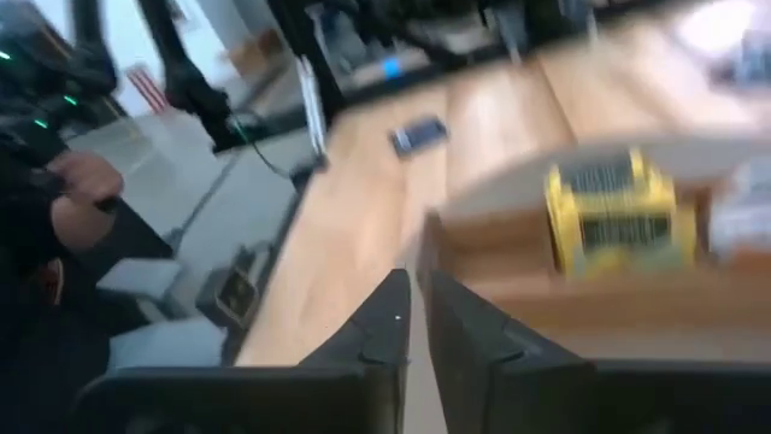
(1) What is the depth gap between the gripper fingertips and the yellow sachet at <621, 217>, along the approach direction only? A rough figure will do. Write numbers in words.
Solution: Ten centimetres.
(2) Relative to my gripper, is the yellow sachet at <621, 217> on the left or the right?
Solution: Right.
